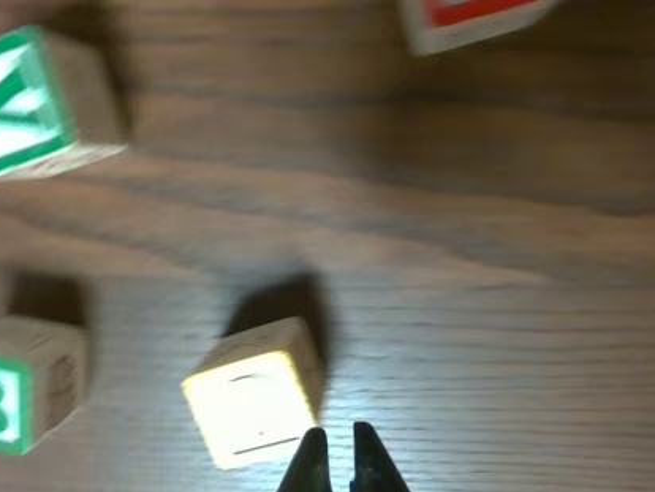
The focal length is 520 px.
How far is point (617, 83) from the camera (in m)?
0.138
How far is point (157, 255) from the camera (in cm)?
16.4
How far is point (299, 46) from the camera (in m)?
0.145
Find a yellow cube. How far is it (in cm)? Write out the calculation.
Location: (255, 385)
Opposite edges: (195, 419), (322, 375)
Size in the image = √((322 − 195)² + (419 − 375)²) = 134 px
Real size ≈ 4.0 cm
Depth = focal length × real size / size in the image = 520 × 4.0 / 134 = 15.5 cm
